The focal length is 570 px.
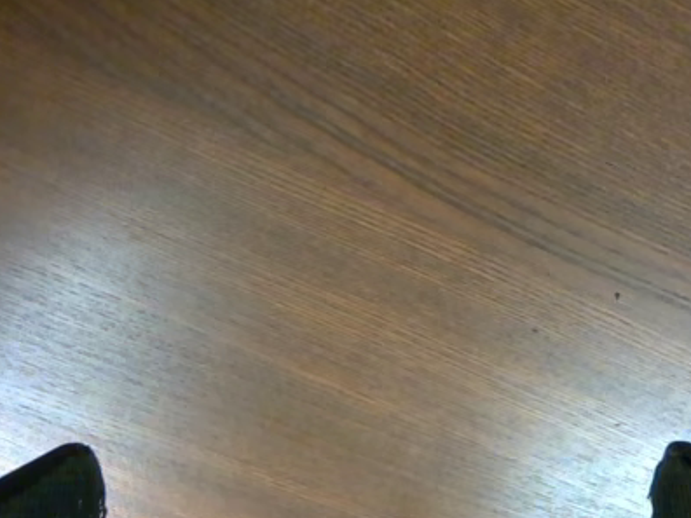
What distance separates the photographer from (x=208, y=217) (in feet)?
0.845

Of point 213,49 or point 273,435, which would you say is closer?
point 213,49

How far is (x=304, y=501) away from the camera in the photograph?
0.311 metres

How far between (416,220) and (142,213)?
123 millimetres

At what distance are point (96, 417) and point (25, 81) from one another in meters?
0.173

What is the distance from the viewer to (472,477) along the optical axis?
0.288 metres

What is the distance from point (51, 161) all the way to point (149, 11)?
0.082 m

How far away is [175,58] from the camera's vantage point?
0.769ft

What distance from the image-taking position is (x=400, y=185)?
0.238 metres

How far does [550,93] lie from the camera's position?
21.5 cm

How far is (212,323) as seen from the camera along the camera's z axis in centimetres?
27.8

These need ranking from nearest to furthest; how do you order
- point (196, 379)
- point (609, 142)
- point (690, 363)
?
point (609, 142), point (690, 363), point (196, 379)

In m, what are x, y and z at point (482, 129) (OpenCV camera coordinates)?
(0.055, -0.052, 0.224)

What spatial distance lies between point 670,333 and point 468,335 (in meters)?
0.090

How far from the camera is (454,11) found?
21.1cm

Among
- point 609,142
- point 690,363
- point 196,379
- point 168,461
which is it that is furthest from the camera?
point 168,461

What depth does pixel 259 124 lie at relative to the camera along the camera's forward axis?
0.238 metres

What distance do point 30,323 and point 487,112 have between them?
0.801 ft

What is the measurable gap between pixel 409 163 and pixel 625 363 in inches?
5.36

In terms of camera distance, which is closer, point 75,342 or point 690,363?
point 690,363

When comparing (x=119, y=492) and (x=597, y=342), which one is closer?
(x=597, y=342)

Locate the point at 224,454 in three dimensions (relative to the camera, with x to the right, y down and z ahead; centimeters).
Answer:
(-6.5, 10.5, 30.8)

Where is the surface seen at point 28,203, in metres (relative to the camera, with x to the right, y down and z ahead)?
(-0.145, -0.026, 0.269)
